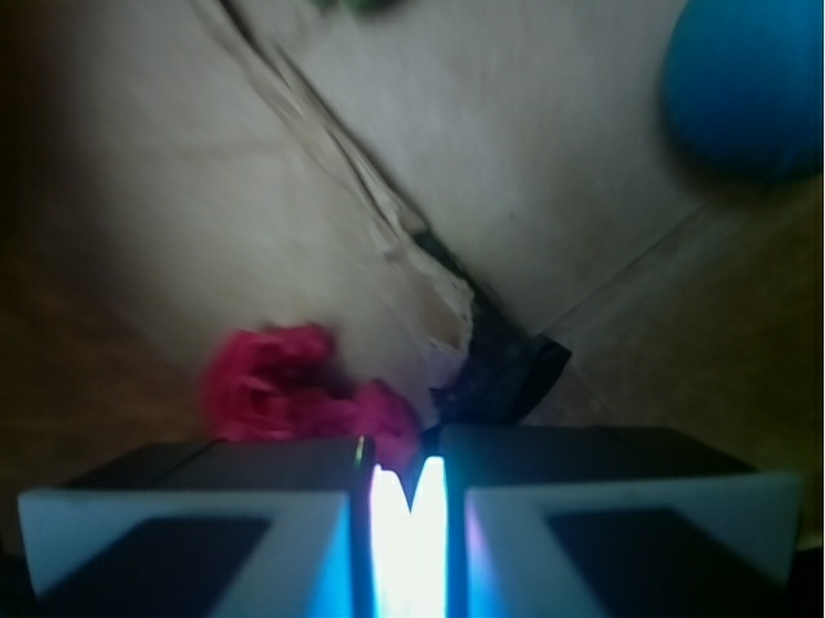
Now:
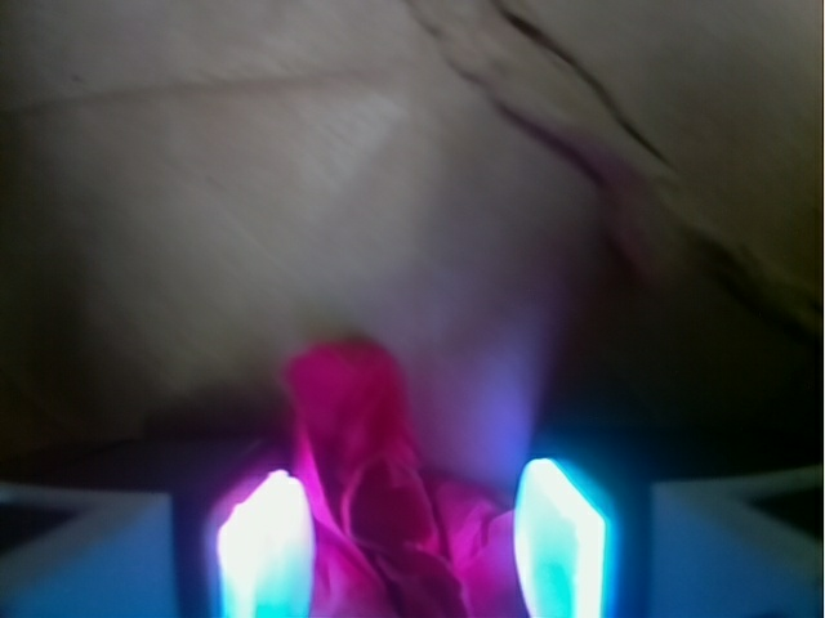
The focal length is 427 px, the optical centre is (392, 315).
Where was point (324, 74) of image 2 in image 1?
[244, 141]
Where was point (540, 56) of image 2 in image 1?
[334, 133]
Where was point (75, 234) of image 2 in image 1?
[138, 209]
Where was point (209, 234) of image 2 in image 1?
[199, 211]
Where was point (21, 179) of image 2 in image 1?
[110, 182]
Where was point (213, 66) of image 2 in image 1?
[198, 136]
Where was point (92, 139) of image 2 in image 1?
[145, 166]
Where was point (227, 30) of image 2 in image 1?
[203, 121]
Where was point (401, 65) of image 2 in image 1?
[276, 137]
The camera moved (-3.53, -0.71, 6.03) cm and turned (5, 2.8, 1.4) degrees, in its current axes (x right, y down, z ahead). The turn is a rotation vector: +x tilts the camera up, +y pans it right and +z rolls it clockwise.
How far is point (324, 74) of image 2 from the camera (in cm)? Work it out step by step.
In image 1: (244, 141)
Lens distortion: small
Corrected for the turn = (244, 141) rotated by (-5, -2.8, -1.4) degrees = (221, 184)
Parallax in y = 184 - 74 = 110 px
Pixels from centre = 184 - 315 = -131 px
Depth = (focal length × move down - pixels from centre × move ahead) / parallax = (427 × (-0.71) - (-131) × 6.03) / 110 = (-303.17 - (-789.93)) / 110 = 486.76 / 110 = 4.4 cm
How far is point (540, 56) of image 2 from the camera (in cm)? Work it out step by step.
In image 1: (334, 133)
Lens distortion: too large to triangulate
Depth ≈ 4.3 cm
